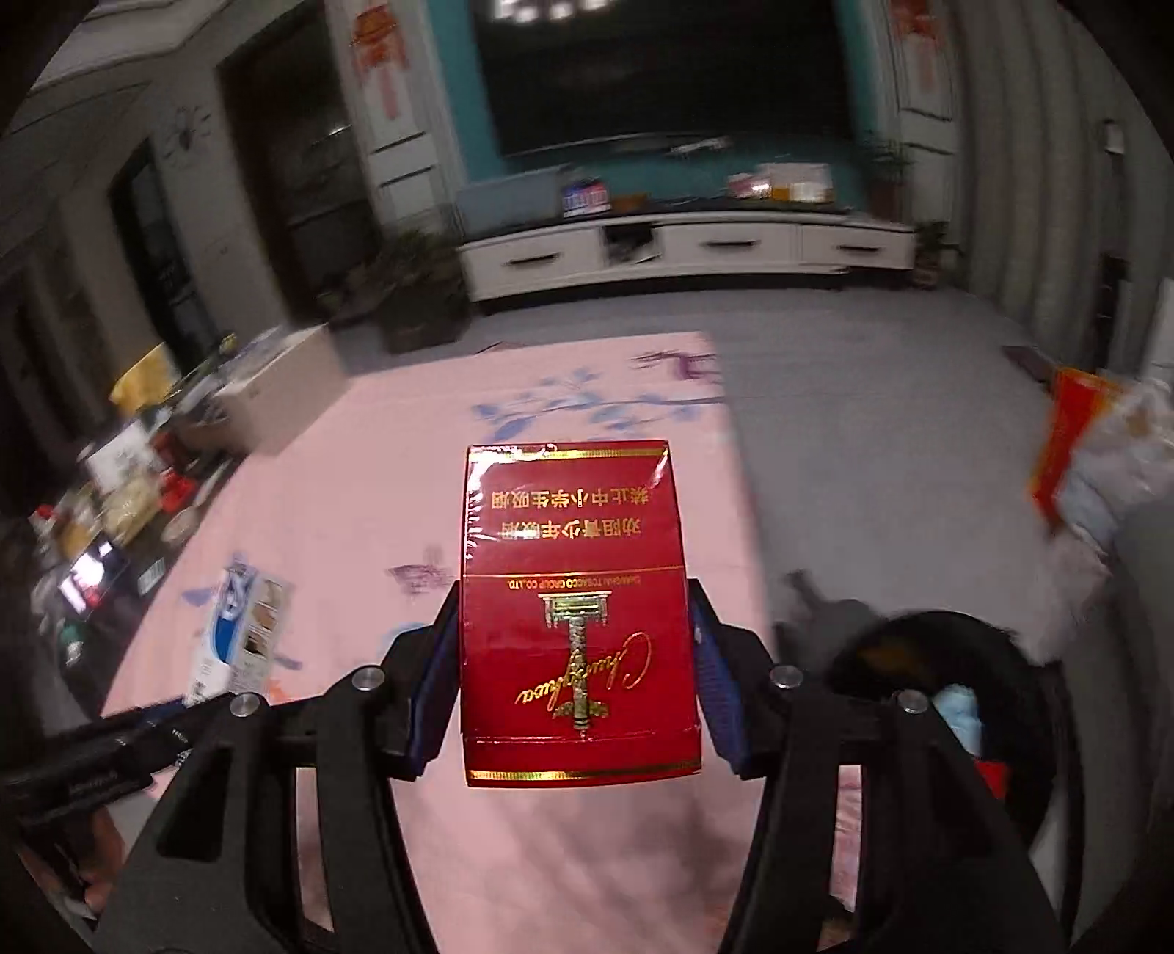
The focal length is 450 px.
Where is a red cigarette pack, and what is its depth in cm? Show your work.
Location: (577, 647)
Endpoints: (461, 619), (687, 610)
Size in pixels = √((687 - 461)² + (619 - 610)²) = 226 px
Real size ≈ 5.3 cm
Depth = focal length × real size / size in pixels = 450 × 5.3 / 226 = 10.6 cm
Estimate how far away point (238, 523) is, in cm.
44.3
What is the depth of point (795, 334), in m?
1.41
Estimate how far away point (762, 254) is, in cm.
161.9
